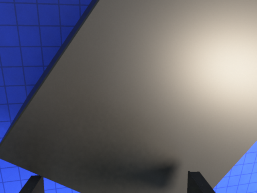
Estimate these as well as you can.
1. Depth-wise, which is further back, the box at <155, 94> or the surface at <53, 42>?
The surface at <53, 42> is the farther one.
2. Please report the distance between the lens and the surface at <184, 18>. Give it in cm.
Around 11.1 cm.
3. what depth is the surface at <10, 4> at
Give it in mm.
Roughly 175 mm from the viewpoint.
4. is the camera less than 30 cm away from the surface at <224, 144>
Yes.
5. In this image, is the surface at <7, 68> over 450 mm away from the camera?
No.
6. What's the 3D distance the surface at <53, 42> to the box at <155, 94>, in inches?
Around 4.7 in.
